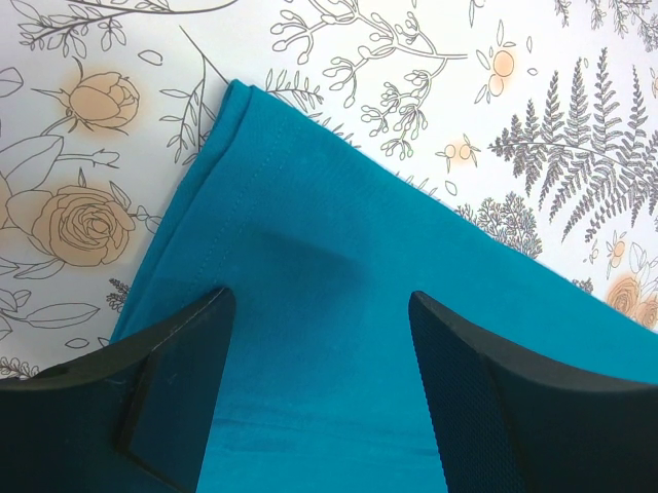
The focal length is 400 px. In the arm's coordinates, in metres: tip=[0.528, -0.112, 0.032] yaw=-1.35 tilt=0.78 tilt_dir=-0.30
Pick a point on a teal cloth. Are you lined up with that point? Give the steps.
Teal cloth: pixel (282, 216)
Spot straight below the gripper: (302, 287)
Offset right in the picture ≈ -0.009 m
Offset up in the picture ≈ 0.030 m
Picture right, in the arm's axes = (cos(yaw), sin(yaw)) = (cos(-1.35), sin(-1.35)) = (0.219, -0.976)
Picture up, in the arm's axes = (-sin(yaw), cos(yaw)) = (0.976, 0.219)
Move = offset right × picture right + offset up × picture up = -0.009 × (0.219, -0.976) + 0.030 × (0.976, 0.219) = (0.027, 0.015) m
Goal = tip + move = (0.528, -0.112) + (0.027, 0.015) = (0.555, -0.097) m
Distance to move = √(0.027² + 0.015²) = 0.031 m
Lined up (within 0.02 m)? 0.031 ≥ 0.02, so no
